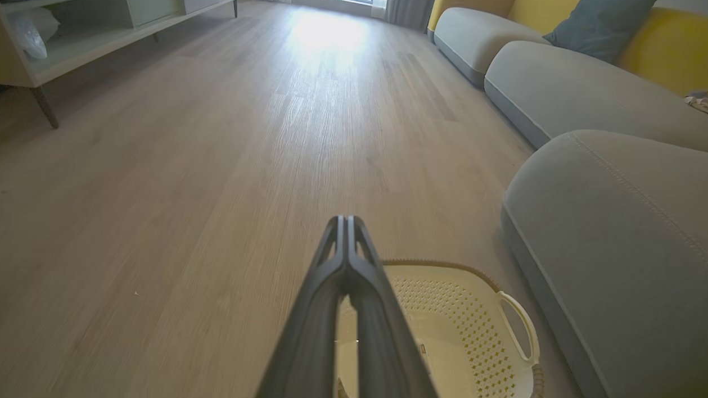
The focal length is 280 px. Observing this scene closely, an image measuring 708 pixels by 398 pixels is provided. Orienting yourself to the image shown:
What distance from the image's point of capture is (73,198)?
0.619 meters

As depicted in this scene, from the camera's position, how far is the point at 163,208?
645 mm

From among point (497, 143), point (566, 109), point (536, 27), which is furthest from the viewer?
point (536, 27)

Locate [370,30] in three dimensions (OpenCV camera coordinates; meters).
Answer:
(0.149, -1.545, 2.456)

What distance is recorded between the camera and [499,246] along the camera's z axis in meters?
0.742

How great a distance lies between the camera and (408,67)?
1.786 meters

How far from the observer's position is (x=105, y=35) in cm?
90.4

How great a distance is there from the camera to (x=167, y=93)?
1.038 meters

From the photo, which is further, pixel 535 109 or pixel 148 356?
pixel 535 109

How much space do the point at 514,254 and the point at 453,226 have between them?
162 millimetres

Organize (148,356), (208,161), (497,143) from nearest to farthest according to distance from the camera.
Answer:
1. (148,356)
2. (208,161)
3. (497,143)

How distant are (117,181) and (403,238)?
735mm

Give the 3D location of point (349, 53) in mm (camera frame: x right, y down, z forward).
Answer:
(-30, -966, 1795)

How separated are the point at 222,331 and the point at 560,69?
4.672ft

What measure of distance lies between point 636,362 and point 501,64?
4.774ft

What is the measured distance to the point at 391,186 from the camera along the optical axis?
0.840 metres

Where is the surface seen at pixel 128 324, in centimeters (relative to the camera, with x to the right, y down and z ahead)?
(-38.7, 21.6, 46.5)

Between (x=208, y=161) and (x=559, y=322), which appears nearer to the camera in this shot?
(x=559, y=322)

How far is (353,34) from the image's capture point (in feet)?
7.272

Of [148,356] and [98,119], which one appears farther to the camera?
[98,119]

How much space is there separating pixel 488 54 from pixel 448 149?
3.009 ft

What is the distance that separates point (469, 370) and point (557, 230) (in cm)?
32.1

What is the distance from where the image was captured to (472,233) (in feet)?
2.498
